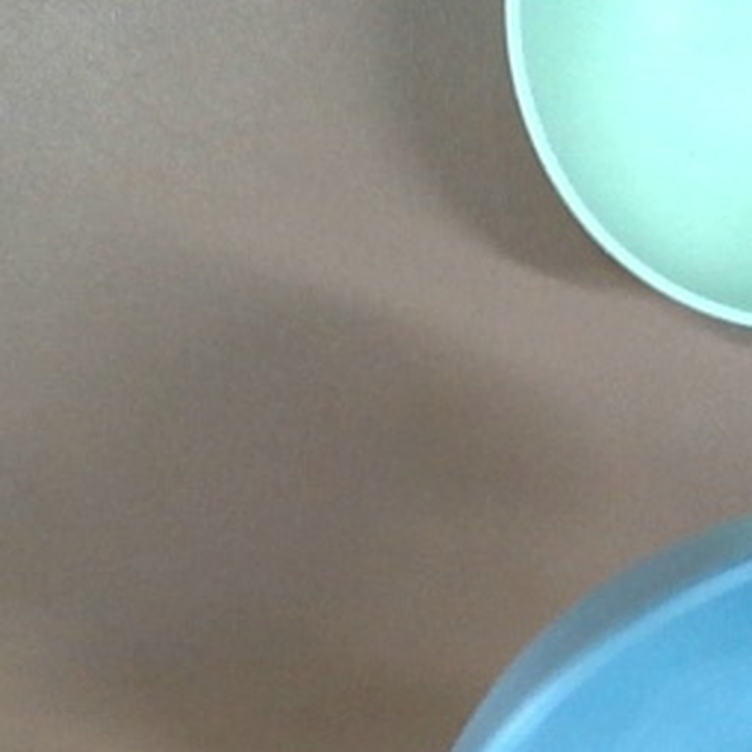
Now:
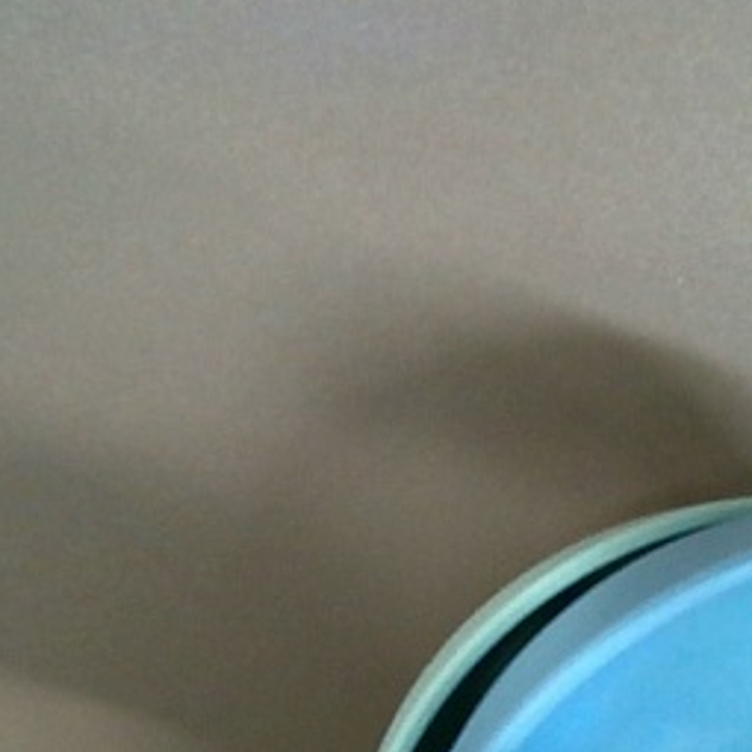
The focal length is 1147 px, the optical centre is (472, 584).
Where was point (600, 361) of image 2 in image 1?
out of view
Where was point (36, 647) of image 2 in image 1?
out of view
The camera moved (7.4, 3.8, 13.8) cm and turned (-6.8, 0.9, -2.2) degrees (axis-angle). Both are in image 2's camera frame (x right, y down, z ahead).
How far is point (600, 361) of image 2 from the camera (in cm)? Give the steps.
Same point in image 1: out of view, so can't triangulate
Estimated depth ≈ 20.3 cm
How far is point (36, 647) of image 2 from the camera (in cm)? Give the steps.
Same point in image 1: out of view, so can't triangulate
Estimated depth ≈ 22.1 cm
